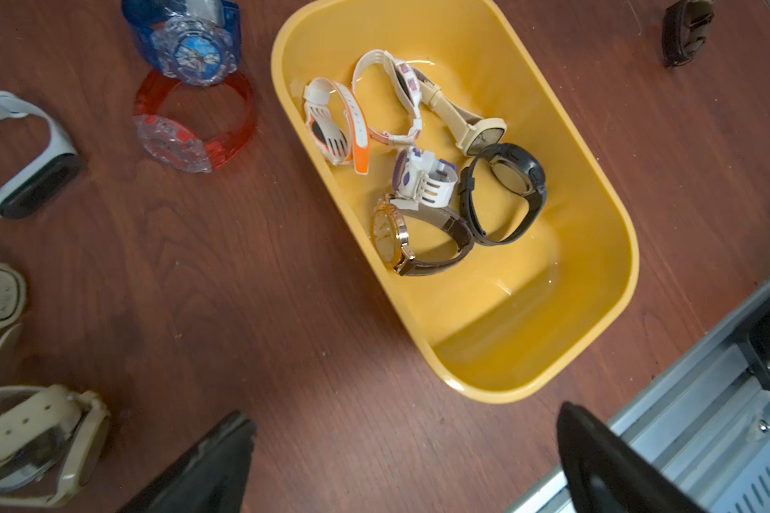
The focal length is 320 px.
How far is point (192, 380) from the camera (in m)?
0.19
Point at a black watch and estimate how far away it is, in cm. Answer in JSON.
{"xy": [517, 168], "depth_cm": 23.2}
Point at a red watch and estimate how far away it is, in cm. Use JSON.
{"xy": [171, 142], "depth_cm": 18.6}
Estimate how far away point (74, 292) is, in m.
0.18
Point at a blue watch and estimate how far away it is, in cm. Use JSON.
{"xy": [190, 48], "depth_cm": 18.9}
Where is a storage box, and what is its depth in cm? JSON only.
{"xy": [500, 320], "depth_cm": 23.7}
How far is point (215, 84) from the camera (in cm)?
21.1
